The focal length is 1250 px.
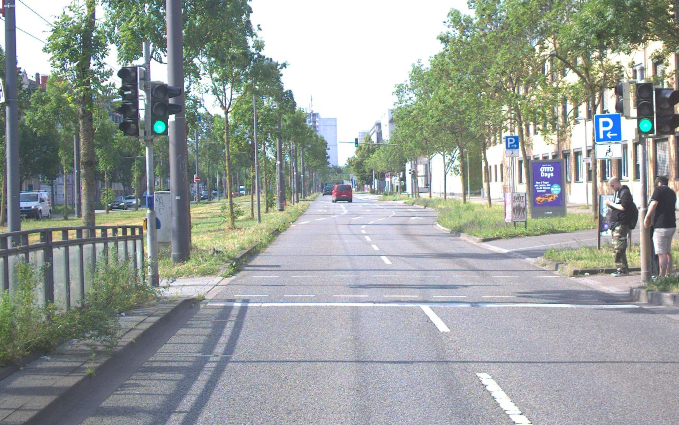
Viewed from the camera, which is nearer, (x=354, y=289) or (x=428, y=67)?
(x=354, y=289)

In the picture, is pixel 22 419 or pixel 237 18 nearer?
pixel 22 419

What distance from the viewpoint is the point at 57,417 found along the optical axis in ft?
26.2

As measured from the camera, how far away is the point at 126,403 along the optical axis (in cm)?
901

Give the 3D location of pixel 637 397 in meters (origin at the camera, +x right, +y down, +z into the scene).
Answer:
(2.25, 1.38, 9.43)

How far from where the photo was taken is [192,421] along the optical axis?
8.33 metres

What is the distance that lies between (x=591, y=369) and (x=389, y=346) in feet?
7.23

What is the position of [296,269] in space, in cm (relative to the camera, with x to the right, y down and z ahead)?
(-83, 109, 2405)

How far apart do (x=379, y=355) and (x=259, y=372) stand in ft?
4.59

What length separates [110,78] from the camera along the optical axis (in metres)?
16.6

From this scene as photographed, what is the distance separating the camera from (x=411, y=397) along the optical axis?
30.5 ft

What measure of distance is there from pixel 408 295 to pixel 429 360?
22.3 ft

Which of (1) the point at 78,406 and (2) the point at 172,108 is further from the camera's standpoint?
(2) the point at 172,108

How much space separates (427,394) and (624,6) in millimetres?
19362

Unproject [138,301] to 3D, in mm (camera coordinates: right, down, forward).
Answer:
(-2306, 1013, 14328)

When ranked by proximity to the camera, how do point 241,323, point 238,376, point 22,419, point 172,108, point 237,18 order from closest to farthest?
point 22,419, point 238,376, point 241,323, point 172,108, point 237,18

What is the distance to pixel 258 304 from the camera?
16731 mm

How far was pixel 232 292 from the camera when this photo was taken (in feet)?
61.4

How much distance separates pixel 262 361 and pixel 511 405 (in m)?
2.95

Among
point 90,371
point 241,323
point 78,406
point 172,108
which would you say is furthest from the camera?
point 172,108

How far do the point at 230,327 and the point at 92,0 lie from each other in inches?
211

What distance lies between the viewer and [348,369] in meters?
10.8

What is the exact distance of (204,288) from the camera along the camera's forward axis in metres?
19.5
